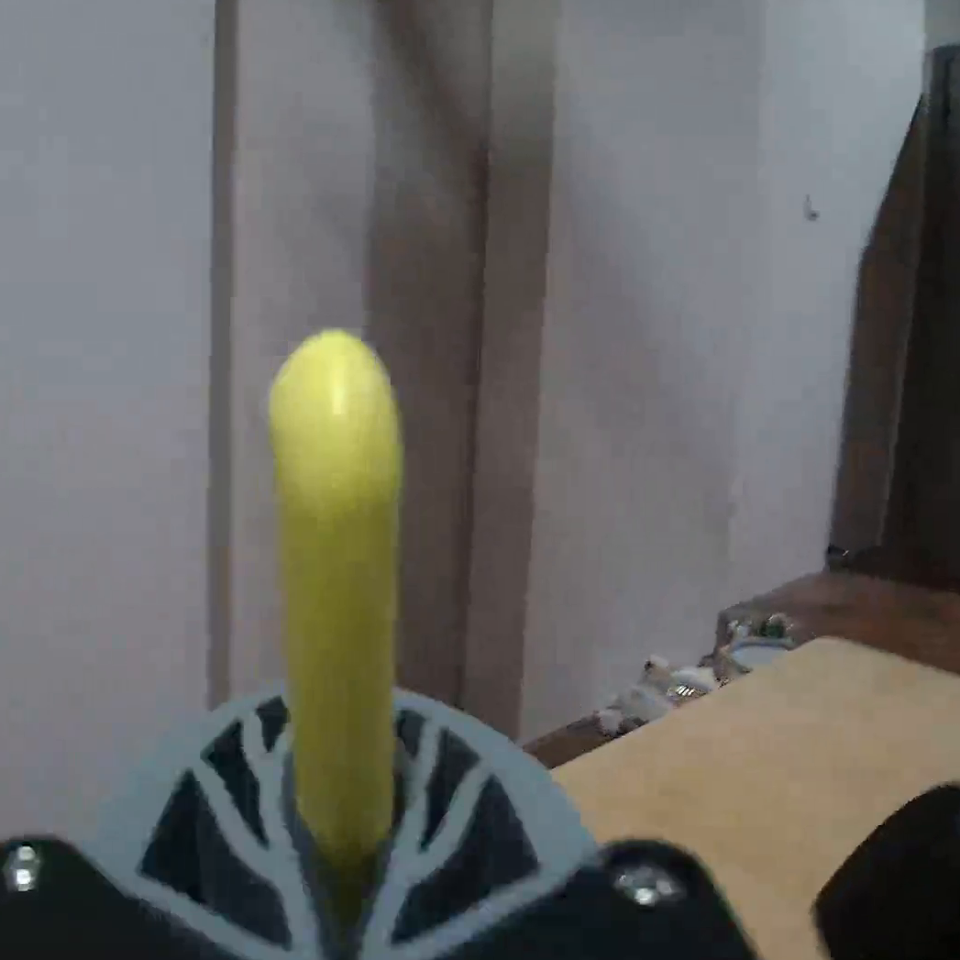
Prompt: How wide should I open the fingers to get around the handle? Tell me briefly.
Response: Something like 1.1 cm.

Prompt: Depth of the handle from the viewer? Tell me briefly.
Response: 7.7 cm.

